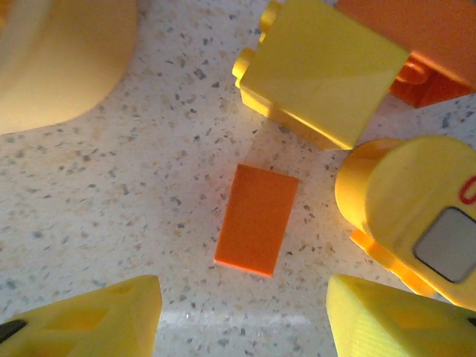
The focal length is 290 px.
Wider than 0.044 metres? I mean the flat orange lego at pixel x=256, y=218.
No.

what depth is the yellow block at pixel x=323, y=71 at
~0.083 metres.

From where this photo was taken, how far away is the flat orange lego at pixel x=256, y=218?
~0.088 metres.

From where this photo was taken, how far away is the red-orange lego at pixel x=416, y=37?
~0.081 metres.

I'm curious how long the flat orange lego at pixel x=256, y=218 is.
~0.032 metres.

